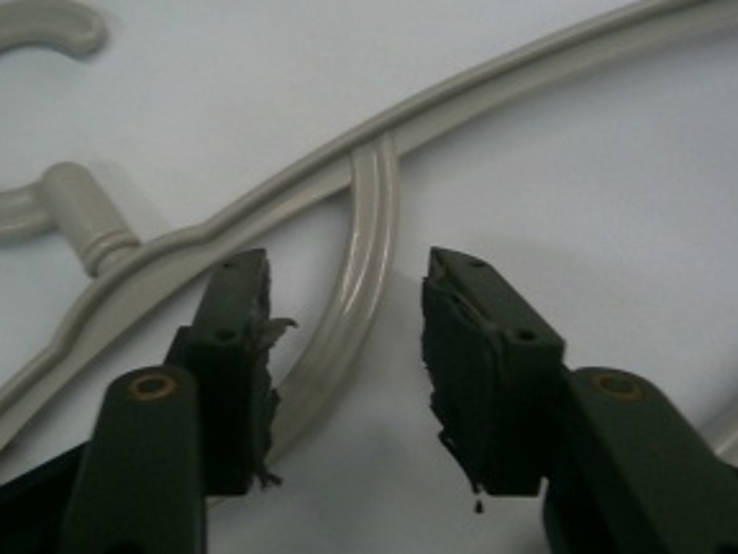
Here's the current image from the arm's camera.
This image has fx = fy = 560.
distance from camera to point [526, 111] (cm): 13
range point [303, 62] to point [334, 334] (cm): 7
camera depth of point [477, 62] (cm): 13
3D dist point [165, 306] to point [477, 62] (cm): 9
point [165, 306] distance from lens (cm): 11
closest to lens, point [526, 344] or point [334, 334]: point [526, 344]
